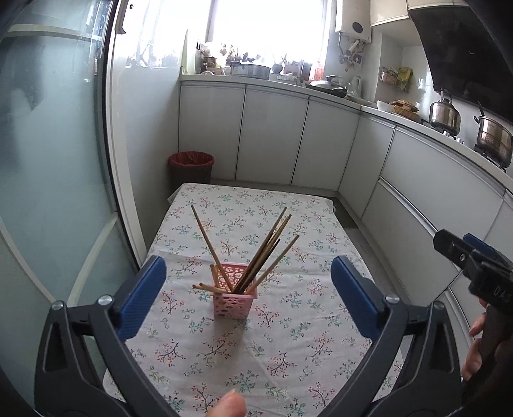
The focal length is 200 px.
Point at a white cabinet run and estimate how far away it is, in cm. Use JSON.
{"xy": [273, 135], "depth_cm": 119.3}
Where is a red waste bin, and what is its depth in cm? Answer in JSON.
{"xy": [191, 165], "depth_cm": 97.1}
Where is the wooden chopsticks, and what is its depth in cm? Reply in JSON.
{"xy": [263, 253], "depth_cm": 32.7}
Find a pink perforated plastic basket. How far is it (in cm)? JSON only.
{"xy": [234, 300], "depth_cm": 30.7}
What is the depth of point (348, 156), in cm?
128.4
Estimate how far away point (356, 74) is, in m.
1.362
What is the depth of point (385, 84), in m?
1.141
